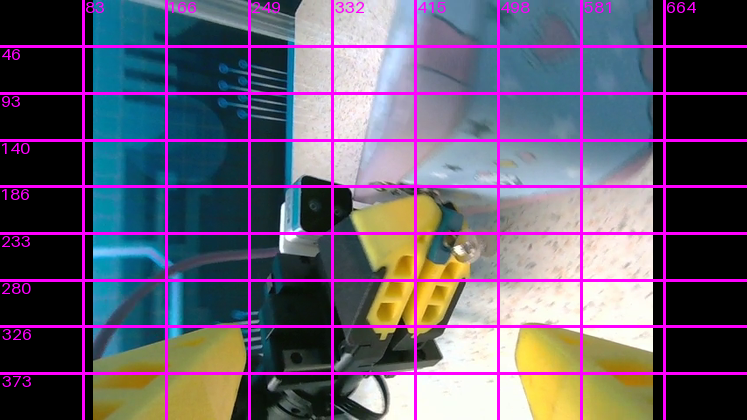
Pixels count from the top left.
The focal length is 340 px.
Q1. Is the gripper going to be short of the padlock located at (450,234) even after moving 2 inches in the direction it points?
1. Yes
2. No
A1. 1. Yes

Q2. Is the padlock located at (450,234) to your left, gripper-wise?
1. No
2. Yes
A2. 1. No

